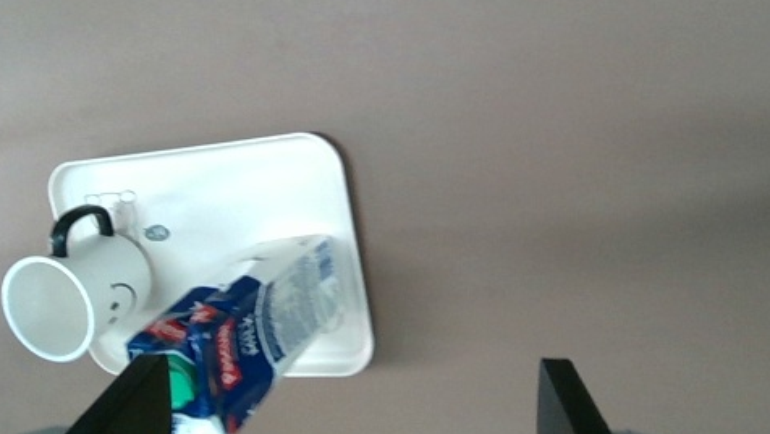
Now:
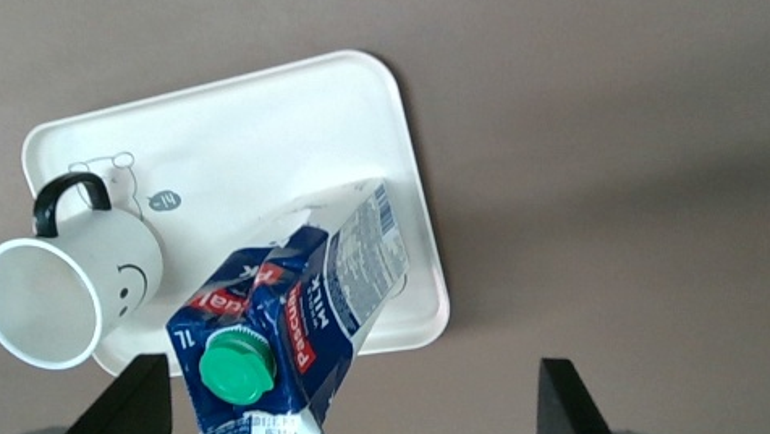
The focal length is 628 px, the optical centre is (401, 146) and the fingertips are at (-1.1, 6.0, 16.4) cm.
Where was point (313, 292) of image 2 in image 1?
[244, 326]
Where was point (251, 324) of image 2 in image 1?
[183, 351]
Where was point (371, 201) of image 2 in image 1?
[310, 255]
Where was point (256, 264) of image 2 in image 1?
[202, 302]
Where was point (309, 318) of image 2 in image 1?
[238, 347]
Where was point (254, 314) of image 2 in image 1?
[186, 344]
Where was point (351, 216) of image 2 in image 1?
[289, 267]
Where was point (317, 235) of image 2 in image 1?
[252, 284]
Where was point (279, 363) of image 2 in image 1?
[199, 381]
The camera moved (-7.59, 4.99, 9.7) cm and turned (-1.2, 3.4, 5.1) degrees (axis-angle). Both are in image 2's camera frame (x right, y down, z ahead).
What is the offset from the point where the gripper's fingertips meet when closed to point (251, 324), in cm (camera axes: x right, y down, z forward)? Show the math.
Same point in image 1: (183, 351)
Lens distortion: small
Corrected for the turn = (183, 351) rotated by (1.2, -3.4, -5.1) degrees = (161, 361)
Shift in x = 161 - 251 = -90 px
Pixels from centre = 161 - 401 = -240 px
Depth = (focal length * move right - pixels from centre * move ahead) / shift = (628 * (-7.59) - (-240) * 9.7) / (-90) = (-4766.52 - (-2328)) / (-90) = -2438.52 / (-90) = 27.1 cm
Right of the camera = (x - centre x) * depth / focal length = (251 - 401) * 27.1 / 628 = -6.5 cm
Down from the camera = (y - centre y) * depth / focal length = (324 - 146) * 27.1 / 628 = 7.7 cm
Offset = (right, down, depth) - fingertips = (-6.5, 7.7, 27.1) - (-1.1, 6.0, 16.4) = (-5.4, 1.7, 10.7) cm
Between the fingers? no
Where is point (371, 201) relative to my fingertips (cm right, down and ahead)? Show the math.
Same point in image 1: (310, 255)
Lens distortion: small
Corrected for the turn = (310, 255) rotated by (1.2, -3.4, -5.1) degrees = (282, 252)
Shift in x = 282 - 371 = -89 px
Pixels from centre = 282 - 401 = -119 px
Depth = (focal length * move right - pixels from centre * move ahead) / shift = (628 * (-7.59) - (-119) * 9.7) / (-89) = (-4766.52 - (-1154.3)) / (-89) = -3612.22 / (-89) = 40.6 cm
Right of the camera = (x - centre x) * depth / focal length = (371 - 401) * 40.6 / 628 = -1.9 cm
Down from the camera = (y - centre y) * depth / focal length = (201 - 146) * 40.6 / 628 = 3.6 cm
Offset = (right, down, depth) - fingertips = (-1.9, 3.6, 40.6) - (-1.1, 6.0, 16.4) = (-0.8, -2.4, 24.2) cm
Between the fingers? no
